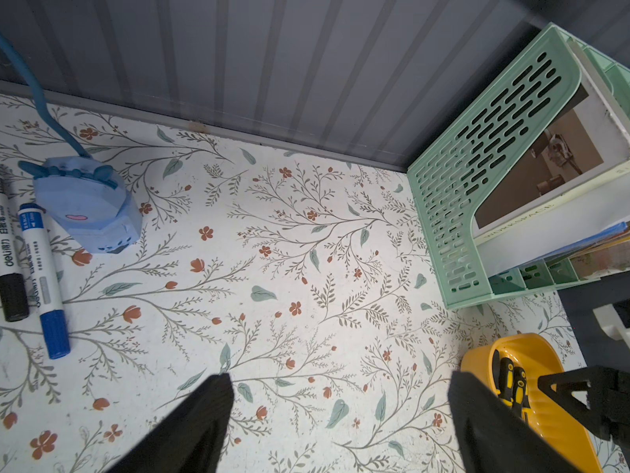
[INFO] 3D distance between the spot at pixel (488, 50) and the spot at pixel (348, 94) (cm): 18.8
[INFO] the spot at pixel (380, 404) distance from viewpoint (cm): 32.6
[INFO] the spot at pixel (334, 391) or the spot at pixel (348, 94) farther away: spot at pixel (348, 94)
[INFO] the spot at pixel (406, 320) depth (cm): 38.4
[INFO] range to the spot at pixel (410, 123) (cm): 43.4
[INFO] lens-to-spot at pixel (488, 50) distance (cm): 32.7
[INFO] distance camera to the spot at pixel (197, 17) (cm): 29.3
